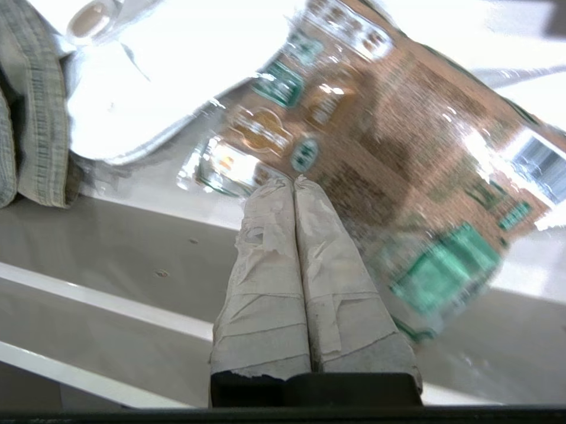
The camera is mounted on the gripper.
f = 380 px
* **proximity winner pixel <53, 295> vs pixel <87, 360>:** pixel <87, 360>
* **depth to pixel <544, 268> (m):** 0.342
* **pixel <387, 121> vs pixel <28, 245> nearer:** pixel <387, 121>
